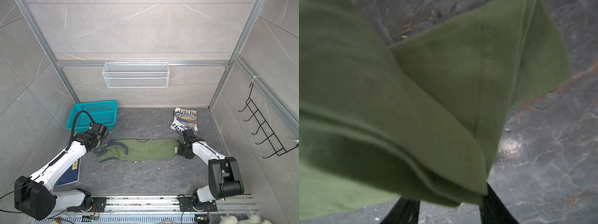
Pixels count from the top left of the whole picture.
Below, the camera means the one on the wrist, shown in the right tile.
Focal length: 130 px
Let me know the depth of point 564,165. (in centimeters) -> Roughly 9.9 centimeters.
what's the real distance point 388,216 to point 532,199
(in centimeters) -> I'd say 11.7 centimeters.
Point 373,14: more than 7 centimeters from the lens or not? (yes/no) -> Yes.
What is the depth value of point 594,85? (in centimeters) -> Depth: 8.3 centimeters.
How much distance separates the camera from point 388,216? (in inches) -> 2.4 inches, roughly.
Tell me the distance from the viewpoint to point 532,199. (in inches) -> Roughly 4.3 inches from the viewpoint.
